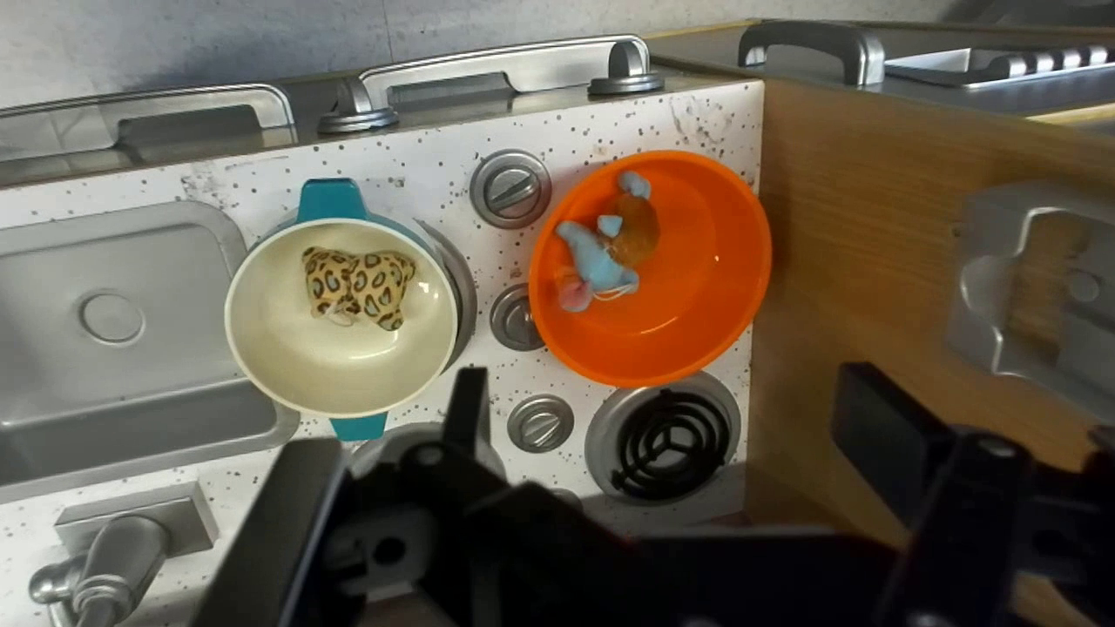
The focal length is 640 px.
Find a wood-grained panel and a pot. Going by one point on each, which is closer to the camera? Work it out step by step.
Wood-grained panel: at (836, 219), depth ≈ 36.1 cm
Pot: at (348, 375), depth ≈ 42.3 cm
Depths: 36.1 < 42.3
Closer: wood-grained panel
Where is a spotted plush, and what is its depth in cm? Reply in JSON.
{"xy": [361, 283], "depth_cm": 41.2}
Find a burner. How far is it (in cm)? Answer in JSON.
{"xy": [671, 448], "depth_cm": 51.6}
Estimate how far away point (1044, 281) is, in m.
0.23
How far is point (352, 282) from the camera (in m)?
0.41
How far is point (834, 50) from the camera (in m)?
0.40
